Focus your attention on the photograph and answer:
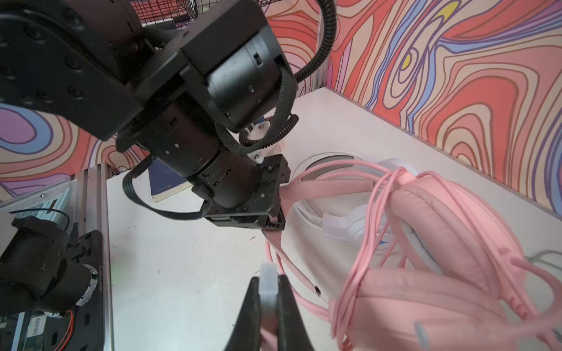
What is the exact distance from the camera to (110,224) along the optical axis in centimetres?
40.5

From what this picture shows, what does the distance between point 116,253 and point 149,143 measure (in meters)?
0.338

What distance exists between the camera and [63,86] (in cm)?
9.6

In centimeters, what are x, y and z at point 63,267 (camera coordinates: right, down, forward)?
(-29.7, 12.6, 28.3)

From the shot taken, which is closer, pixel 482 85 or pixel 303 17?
pixel 482 85

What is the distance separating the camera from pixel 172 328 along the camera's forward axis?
0.934 ft

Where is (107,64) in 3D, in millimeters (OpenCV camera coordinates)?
(-82, -52, 100)

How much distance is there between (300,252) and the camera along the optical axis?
0.338 m

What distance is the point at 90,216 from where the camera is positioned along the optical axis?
42.0 centimetres

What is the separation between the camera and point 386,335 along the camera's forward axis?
0.129m

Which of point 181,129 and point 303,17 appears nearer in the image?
point 181,129

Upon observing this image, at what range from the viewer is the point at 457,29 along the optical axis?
396 mm

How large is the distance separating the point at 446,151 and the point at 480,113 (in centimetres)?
10.0

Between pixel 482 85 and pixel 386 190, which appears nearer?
pixel 386 190

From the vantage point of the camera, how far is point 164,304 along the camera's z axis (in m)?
0.305

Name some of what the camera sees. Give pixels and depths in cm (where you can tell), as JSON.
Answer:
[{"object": "pink cable", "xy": [364, 252]}, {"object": "desk", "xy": [182, 273], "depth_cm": 33.2}, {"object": "pink headset", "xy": [441, 230], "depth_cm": 15.2}]

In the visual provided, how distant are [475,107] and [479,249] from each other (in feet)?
1.452

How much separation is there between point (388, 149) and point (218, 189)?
46.1 cm
